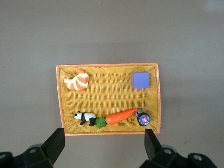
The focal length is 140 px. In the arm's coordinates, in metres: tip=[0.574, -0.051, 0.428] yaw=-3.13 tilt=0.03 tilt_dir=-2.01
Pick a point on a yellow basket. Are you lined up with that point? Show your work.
Yellow basket: at (108, 96)
Spot straight below the gripper: (109, 93)
Error right in the image ≈ -0.006 m
Error up in the image ≈ -0.012 m
Image right, in the arm's axes = (cos(yaw), sin(yaw)) = (cos(-3.13), sin(-3.13)) = (-1.000, -0.012)
Image up, in the arm's axes = (-sin(yaw), cos(yaw)) = (0.012, -1.000)
Move = error right × image right + error up × image up = -0.006 × (-1.000, -0.012) + (-0.012) × (0.012, -1.000) = (0.006, 0.012) m
Target = tip + move = (0.574, -0.051) + (0.006, 0.012) = (0.580, -0.039) m
Distance to move = √(0.006² + 0.012²) = 0.013 m
Lined up (within 0.02 m)? 0.013 < 0.02, so yes
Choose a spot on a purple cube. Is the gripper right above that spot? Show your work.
Purple cube: at (140, 79)
Spot straight below the gripper: (109, 93)
Error right in the image ≈ 0.122 m
Error up in the image ≈ 0.059 m
Image right, in the arm's axes = (cos(yaw), sin(yaw)) = (cos(-3.13), sin(-3.13)) = (-1.000, -0.012)
Image up, in the arm's axes = (-sin(yaw), cos(yaw)) = (0.012, -1.000)
Move = error right × image right + error up × image up = 0.122 × (-1.000, -0.012) + 0.059 × (0.012, -1.000) = (-0.121, -0.060) m
Target = tip + move = (0.574, -0.051) + (-0.121, -0.060) = (0.453, -0.111) m
Distance to move = √((-0.121)² + (-0.060)²) = 0.135 m
Lined up (within 0.02 m)? 0.135 ≥ 0.02, so no
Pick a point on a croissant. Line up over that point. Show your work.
Croissant: at (77, 79)
Spot straight below the gripper: (109, 93)
Error right in the image ≈ -0.126 m
Error up in the image ≈ 0.064 m
Image right, in the arm's axes = (cos(yaw), sin(yaw)) = (cos(-3.13), sin(-3.13)) = (-1.000, -0.012)
Image up, in the arm's axes = (-sin(yaw), cos(yaw)) = (0.012, -1.000)
Move = error right × image right + error up × image up = -0.126 × (-1.000, -0.012) + 0.064 × (0.012, -1.000) = (0.127, -0.062) m
Target = tip + move = (0.574, -0.051) + (0.127, -0.062) = (0.701, -0.113) m
Distance to move = √(0.127² + (-0.062)²) = 0.141 m
Lined up to begin with (within 0.02 m)? 0.141 ≥ 0.02, so no
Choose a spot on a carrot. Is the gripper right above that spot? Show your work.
Carrot: at (121, 116)
Spot straight below the gripper: (109, 93)
Error right in the image ≈ 0.047 m
Error up in the image ≈ -0.094 m
Image right, in the arm's axes = (cos(yaw), sin(yaw)) = (cos(-3.13), sin(-3.13)) = (-1.000, -0.012)
Image up, in the arm's axes = (-sin(yaw), cos(yaw)) = (0.012, -1.000)
Move = error right × image right + error up × image up = 0.047 × (-1.000, -0.012) + (-0.094) × (0.012, -1.000) = (-0.048, 0.093) m
Target = tip + move = (0.574, -0.051) + (-0.048, 0.093) = (0.526, 0.042) m
Distance to move = √((-0.048)² + 0.093²) = 0.105 m
Lined up (within 0.02 m)? 0.105 ≥ 0.02, so no
